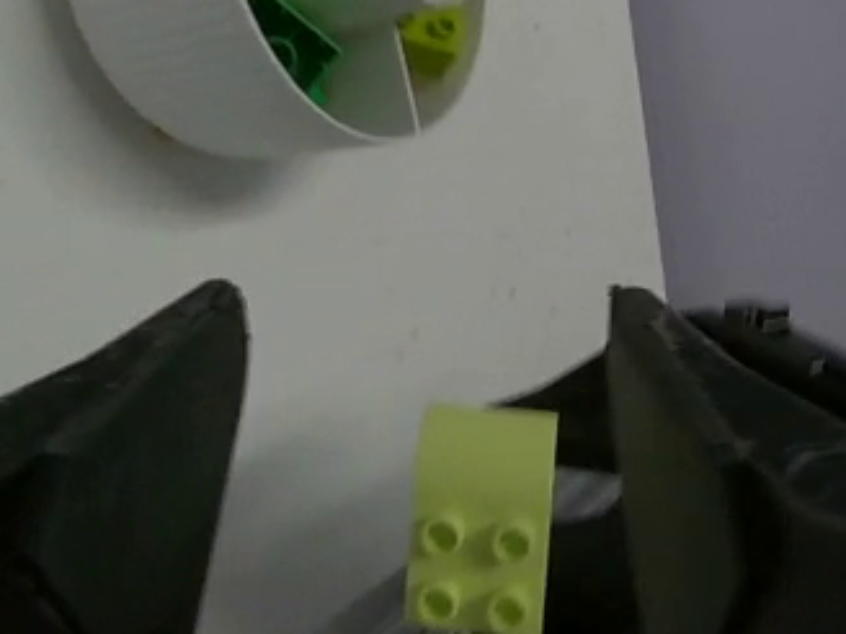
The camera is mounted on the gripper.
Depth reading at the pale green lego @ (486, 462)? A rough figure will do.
approximately 9 inches

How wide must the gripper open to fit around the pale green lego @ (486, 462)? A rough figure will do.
approximately 1 inch

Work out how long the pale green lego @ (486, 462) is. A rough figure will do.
approximately 2 inches

